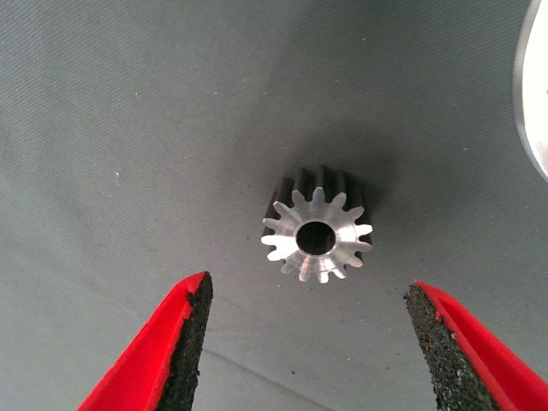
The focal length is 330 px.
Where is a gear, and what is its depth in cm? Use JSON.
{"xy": [317, 238], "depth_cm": 13.0}
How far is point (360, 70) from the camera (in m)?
0.118
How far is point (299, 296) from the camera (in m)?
0.167
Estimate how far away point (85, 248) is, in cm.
17.1
